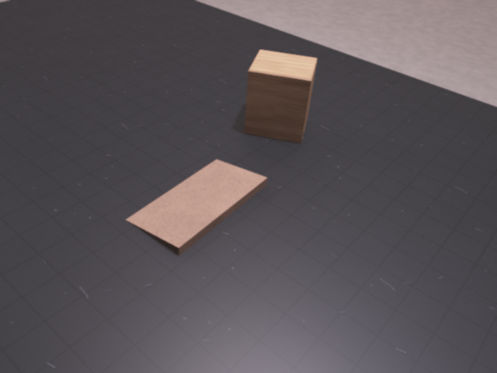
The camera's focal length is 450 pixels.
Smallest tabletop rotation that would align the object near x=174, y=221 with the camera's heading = 34°
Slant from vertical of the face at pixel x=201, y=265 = 90°
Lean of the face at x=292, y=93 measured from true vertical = 0°
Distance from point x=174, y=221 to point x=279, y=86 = 185 millimeters
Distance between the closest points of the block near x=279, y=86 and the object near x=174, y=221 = 60 millimeters
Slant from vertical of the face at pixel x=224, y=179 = 82°
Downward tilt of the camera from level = 39°
